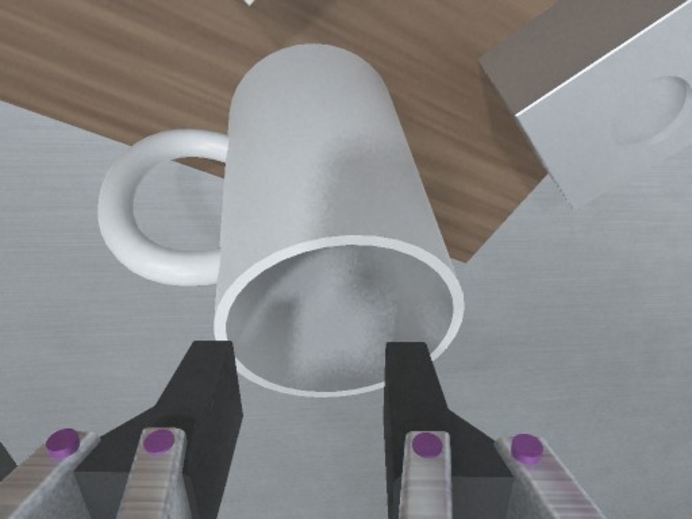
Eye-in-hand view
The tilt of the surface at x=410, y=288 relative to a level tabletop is 90°.
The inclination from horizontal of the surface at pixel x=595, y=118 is 0°.
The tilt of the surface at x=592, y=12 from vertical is 0°.
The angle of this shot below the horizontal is 45°.
